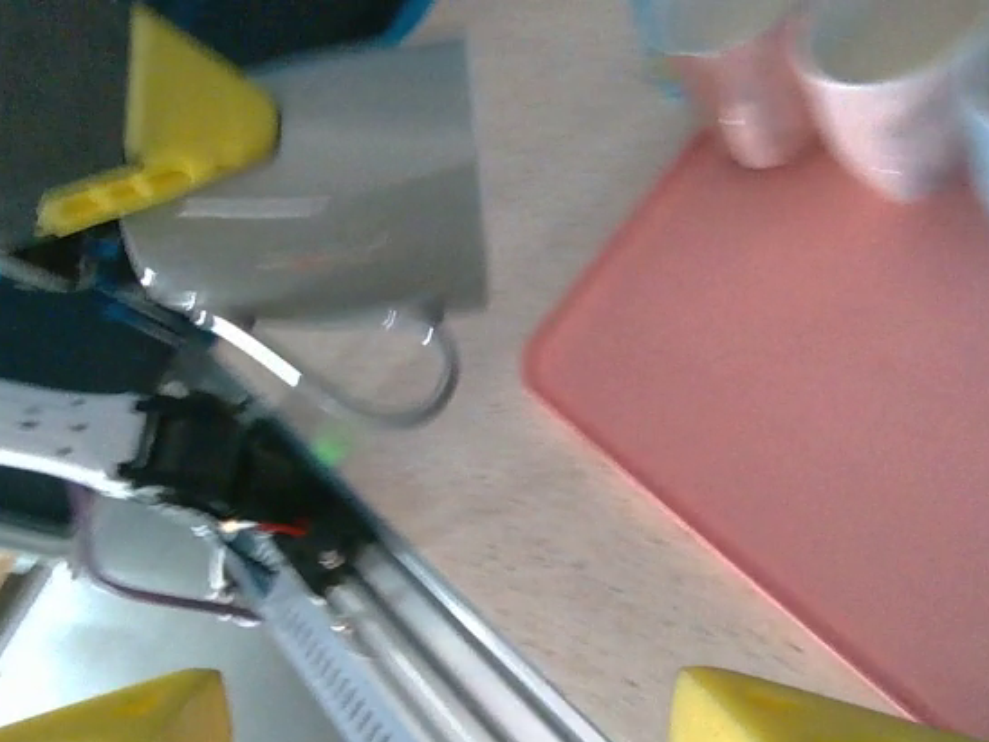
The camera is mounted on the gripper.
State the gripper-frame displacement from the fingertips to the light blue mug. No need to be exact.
22 centimeters right, 5 centimeters up and 24 centimeters forward.

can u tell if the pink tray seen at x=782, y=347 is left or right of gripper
Right.

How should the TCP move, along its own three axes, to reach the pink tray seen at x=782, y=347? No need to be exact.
19 centimeters right, 5 centimeters down and 30 centimeters forward.

